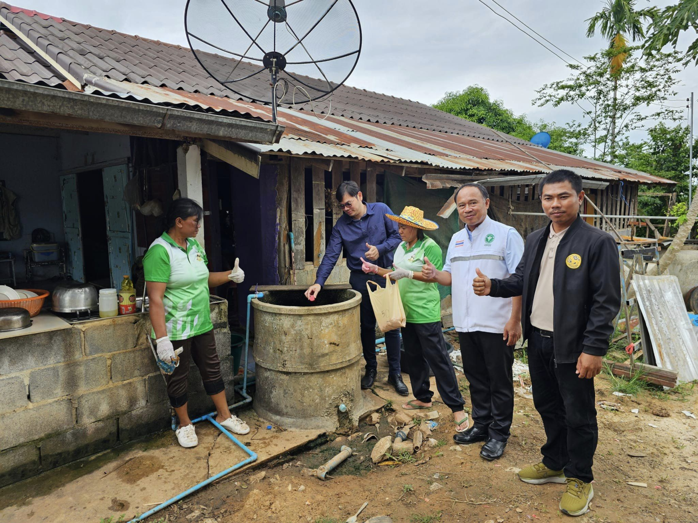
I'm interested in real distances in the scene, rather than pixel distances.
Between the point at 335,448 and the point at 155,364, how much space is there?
1.69 m

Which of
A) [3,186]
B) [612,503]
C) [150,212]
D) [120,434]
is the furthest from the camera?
[3,186]

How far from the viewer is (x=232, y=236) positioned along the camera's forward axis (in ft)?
21.7

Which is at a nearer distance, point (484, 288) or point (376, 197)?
point (484, 288)

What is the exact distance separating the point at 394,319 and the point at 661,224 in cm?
1823

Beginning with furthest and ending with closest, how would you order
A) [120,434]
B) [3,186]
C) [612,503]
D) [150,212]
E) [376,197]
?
[3,186] → [376,197] → [150,212] → [120,434] → [612,503]

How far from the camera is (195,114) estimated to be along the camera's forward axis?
11.2 feet

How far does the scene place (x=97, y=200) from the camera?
786 cm

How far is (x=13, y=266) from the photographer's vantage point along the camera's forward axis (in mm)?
8109

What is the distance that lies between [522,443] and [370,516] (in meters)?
1.58

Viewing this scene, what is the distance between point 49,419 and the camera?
3197 millimetres

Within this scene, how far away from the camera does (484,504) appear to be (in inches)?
113

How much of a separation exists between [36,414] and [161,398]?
0.89 m

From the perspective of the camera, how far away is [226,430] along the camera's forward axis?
3719mm

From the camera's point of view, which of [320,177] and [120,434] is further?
[320,177]

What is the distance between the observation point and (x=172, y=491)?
9.79 feet

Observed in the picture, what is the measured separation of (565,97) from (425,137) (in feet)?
54.8

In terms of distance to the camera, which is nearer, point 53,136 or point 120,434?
point 120,434

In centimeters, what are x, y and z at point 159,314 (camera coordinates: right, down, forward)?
(-140, 39, 321)

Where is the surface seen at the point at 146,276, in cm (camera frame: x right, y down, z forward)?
(-150, 11, 323)

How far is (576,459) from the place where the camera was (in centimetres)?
271

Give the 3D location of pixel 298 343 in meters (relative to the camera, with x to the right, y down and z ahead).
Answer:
(-0.44, 0.70, 3.74)

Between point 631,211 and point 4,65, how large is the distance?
596 inches
